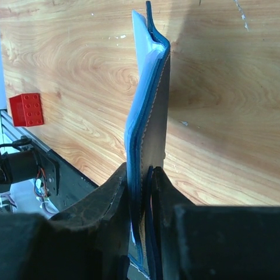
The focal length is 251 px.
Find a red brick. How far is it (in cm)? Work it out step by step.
Location: (27, 109)
Edge pixels: (23, 93), (28, 126)
Apparent size = sqrt((28 - 23)^2 + (126 - 93)^2) = 33 px
Real size ≈ 6.4 cm
Depth = focal length * real size / apparent size = 251 * 6.4 / 33 = 48.7 cm
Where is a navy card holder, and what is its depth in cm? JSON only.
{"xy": [149, 110], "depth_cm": 10.1}
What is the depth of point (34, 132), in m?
0.55
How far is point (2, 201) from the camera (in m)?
0.82
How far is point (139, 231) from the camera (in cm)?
11.5
